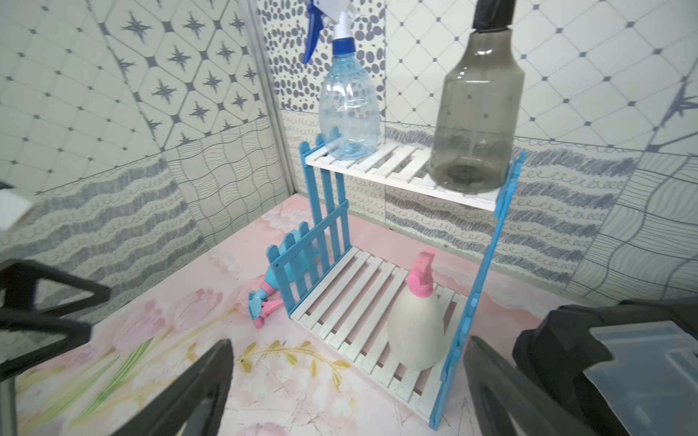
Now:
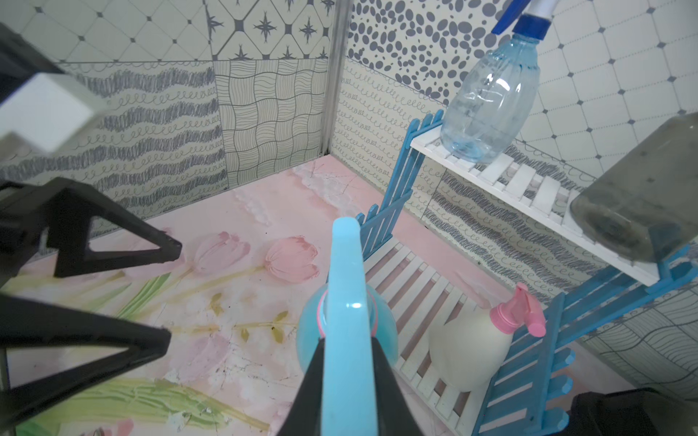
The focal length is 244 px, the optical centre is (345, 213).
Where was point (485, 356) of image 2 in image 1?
[414, 326]
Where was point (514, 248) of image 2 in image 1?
[466, 220]
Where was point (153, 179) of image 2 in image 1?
[136, 262]
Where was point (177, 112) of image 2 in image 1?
[142, 201]
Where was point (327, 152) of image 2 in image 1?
[295, 191]
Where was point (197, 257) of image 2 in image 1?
[176, 317]
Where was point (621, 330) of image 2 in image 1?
[587, 265]
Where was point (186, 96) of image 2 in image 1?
[146, 186]
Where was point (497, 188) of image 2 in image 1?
[369, 173]
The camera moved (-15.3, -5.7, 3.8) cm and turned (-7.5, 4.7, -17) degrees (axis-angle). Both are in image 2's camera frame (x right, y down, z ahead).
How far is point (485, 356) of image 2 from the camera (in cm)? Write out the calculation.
Match in image 1: (414, 326)
Lens distortion: small, but non-square pixels can throw off triangulation
Depth: about 31.1 cm
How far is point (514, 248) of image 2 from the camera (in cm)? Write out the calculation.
Match in image 1: (466, 220)
Lens distortion: small
With the camera's turn undone = (466, 220) rotated by (7.5, -4.7, 17) degrees = (439, 220)
Disparity in x = 439 - 514 = -75 px
Pixels from centre = 439 - 345 = 94 px
Depth = (focal length * move right - pixels from centre * move ahead) / disparity = (244 * (-15.3) - 94 * 3.8) / (-75) = (-3733.2 - 357.2) / (-75) = -4090.4 / (-75) = 54.5 cm
